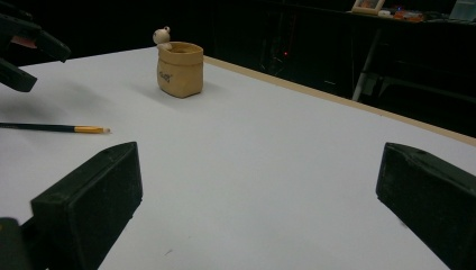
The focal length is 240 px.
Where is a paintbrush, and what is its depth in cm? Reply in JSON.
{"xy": [56, 128], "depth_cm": 30.4}
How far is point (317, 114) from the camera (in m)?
0.398
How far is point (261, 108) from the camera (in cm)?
40.4
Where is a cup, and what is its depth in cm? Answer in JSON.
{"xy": [179, 69], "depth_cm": 38.9}
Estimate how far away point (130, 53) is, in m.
0.636
